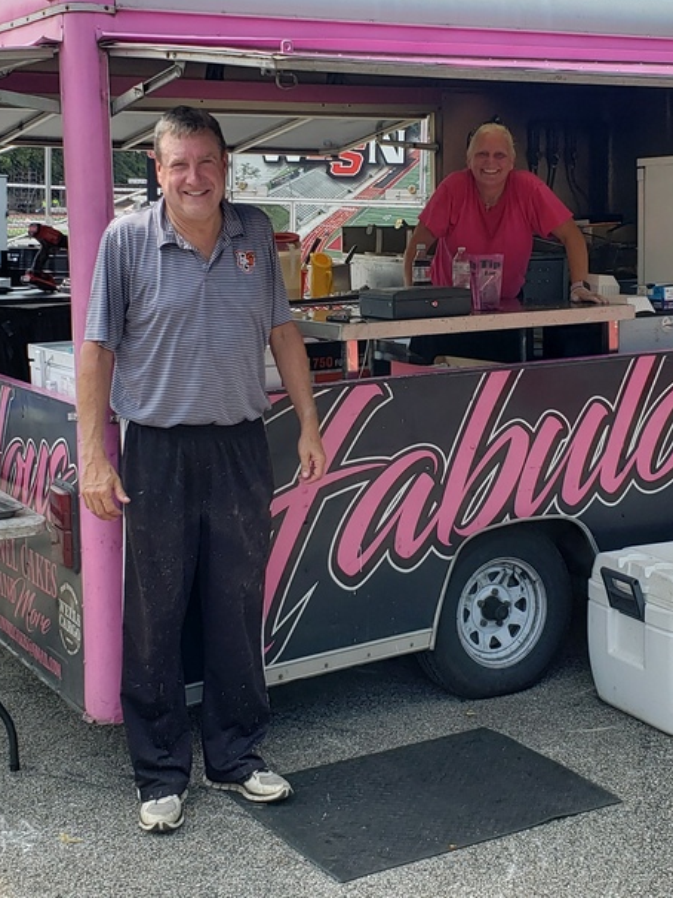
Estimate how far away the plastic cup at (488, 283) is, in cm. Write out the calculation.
Opposite edges: (485, 254), (488, 311)
Physical size ~ 21.5 cm
Apparent size = sqrt((488 - 485)**2 + (311 - 254)**2) = 57 px
Focal length ~ 1380 px
Distance = focal length * physical size / apparent size = 1380 * 21.5 / 57 = 520.5 cm
